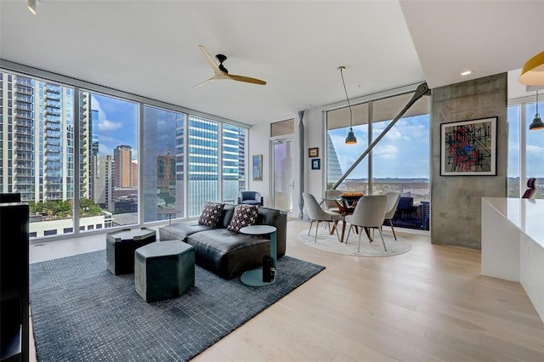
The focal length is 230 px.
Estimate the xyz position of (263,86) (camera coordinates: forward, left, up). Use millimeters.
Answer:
(4531, 161, 1889)

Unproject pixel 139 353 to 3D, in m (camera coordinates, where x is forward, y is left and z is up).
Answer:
(1.46, 0.85, -1.11)

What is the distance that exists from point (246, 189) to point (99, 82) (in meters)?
4.72

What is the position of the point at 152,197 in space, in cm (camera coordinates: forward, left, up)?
(536, 282, -39)

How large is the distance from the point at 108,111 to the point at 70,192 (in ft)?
5.81

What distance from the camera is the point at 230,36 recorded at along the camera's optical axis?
114 inches

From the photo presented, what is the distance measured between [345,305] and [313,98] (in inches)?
175

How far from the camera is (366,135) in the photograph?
5.20 m

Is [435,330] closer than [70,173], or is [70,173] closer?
[435,330]

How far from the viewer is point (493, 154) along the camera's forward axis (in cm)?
350

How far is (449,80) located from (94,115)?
642cm

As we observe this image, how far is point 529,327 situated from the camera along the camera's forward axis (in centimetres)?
170

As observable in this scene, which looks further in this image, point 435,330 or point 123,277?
point 123,277

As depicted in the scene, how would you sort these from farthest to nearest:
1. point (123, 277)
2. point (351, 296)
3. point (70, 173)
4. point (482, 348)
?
point (70, 173) → point (123, 277) → point (351, 296) → point (482, 348)

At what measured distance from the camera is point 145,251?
2.17 metres

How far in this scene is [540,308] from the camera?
1.74 metres

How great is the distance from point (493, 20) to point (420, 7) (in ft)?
2.68

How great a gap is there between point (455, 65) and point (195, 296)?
4276 millimetres

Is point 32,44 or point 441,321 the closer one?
point 441,321

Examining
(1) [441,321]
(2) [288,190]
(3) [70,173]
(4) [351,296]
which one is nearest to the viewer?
(1) [441,321]

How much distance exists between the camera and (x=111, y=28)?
276 centimetres

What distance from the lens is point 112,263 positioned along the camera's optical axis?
2.65 m

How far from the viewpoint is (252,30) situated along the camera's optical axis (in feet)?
9.12
